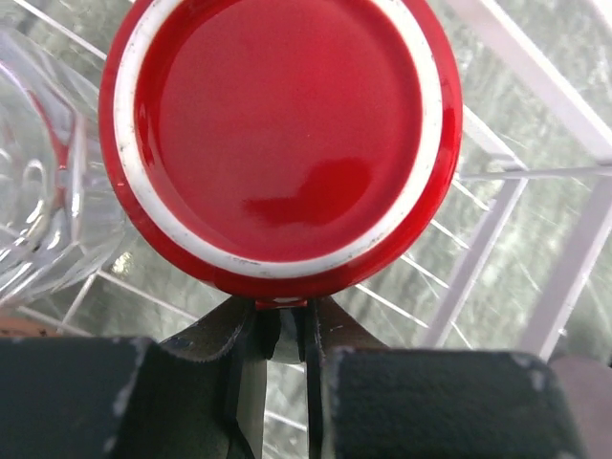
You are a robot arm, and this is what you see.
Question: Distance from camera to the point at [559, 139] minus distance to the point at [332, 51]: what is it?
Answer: 0.212 m

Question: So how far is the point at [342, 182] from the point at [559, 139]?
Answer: 0.293 m

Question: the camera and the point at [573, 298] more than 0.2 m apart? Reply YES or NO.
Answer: NO

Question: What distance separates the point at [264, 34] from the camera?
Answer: 0.083 m

